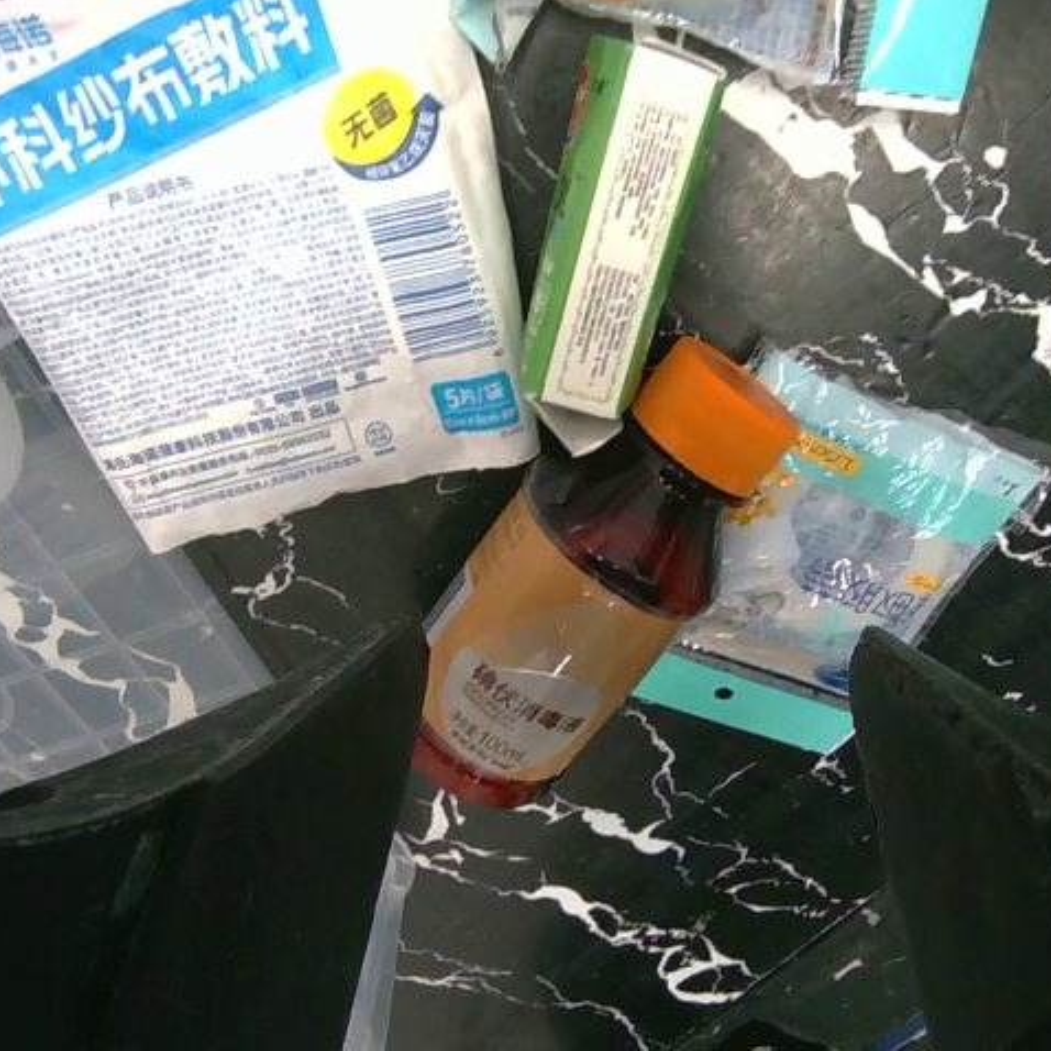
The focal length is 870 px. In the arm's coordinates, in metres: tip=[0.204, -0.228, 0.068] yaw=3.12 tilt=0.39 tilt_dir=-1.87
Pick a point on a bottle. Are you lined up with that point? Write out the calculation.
Bottle: at (594, 568)
Going straight down, the gripper lands at: (629, 615)
Gap right in the image ≈ -0.005 m
Gap up in the image ≈ 0.009 m
Image right, in the arm's axes = (cos(yaw), sin(yaw)) = (cos(3.12), sin(3.12)) = (-1.000, 0.022)
Image up, in the arm's axes = (-sin(yaw), cos(yaw)) = (-0.022, -1.000)
Move = gap right · image right + gap up · image up = -0.005 · (-1.000, 0.022) + 0.009 · (-0.022, -1.000) = (0.005, -0.009) m
New position = tip + move = (0.204, -0.228) + (0.005, -0.009) = (0.209, -0.237) m
Length of the move = √(0.005² + (-0.009)²) = 0.010 m
Lined up (within 0.02 m)? 0.010 < 0.02, so yes
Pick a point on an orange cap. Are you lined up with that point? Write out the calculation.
Orange cap: at (700, 403)
Going straight down, the gripper lands at: (629, 615)
Gap right in the image ≈ 0.013 m
Gap up in the image ≈ 0.036 m
Image right, in the arm's axes = (cos(yaw), sin(yaw)) = (cos(3.12), sin(3.12)) = (-1.000, 0.022)
Image up, in the arm's axes = (-sin(yaw), cos(yaw)) = (-0.022, -1.000)
Move = gap right · image right + gap up · image up = 0.013 · (-1.000, 0.022) + 0.036 · (-0.022, -1.000) = (-0.014, -0.036) m
New position = tip + move = (0.204, -0.228) + (-0.014, -0.036) = (0.190, -0.264) m
Length of the move = √((-0.014)² + (-0.036)²) = 0.039 m
Lined up (within 0.02 m)? 0.039 ≥ 0.02, so no
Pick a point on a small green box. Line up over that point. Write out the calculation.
Small green box: at (647, 95)
Going straight down, the gripper lands at: (629, 615)
Gap right in the image ≈ 0.004 m
Gap up in the image ≈ 0.083 m
Image right, in the arm's axes = (cos(yaw), sin(yaw)) = (cos(3.12), sin(3.12)) = (-1.000, 0.022)
Image up, in the arm's axes = (-sin(yaw), cos(yaw)) = (-0.022, -1.000)
Move = gap right · image right + gap up · image up = 0.004 · (-1.000, 0.022) + 0.083 · (-0.022, -1.000) = (-0.006, -0.083) m
New position = tip + move = (0.204, -0.228) + (-0.006, -0.083) = (0.198, -0.311) m
Length of the move = √((-0.006)² + (-0.083)²) = 0.083 m
Lined up to begin with (within 0.02 m)? 0.083 ≥ 0.02, so no
